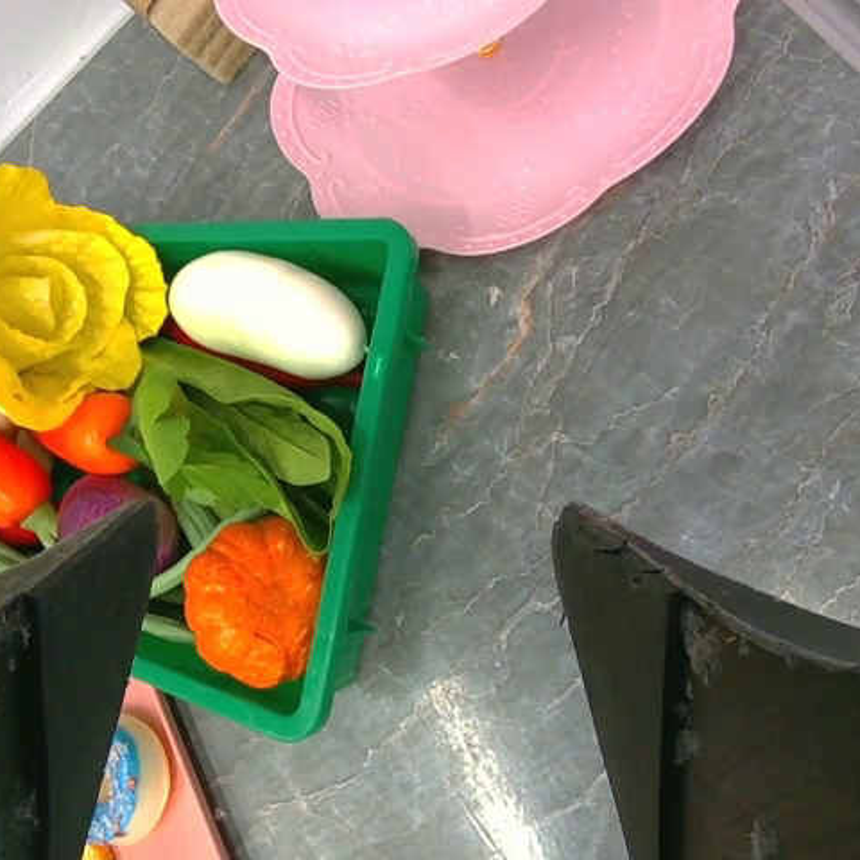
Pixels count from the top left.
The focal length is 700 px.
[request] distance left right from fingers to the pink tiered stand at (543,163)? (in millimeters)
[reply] 99 mm to the right.
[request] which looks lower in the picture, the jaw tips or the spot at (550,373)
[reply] The jaw tips.
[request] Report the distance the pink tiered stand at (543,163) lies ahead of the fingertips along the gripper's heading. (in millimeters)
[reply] About 251 mm.
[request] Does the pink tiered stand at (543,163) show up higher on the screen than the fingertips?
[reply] Yes.
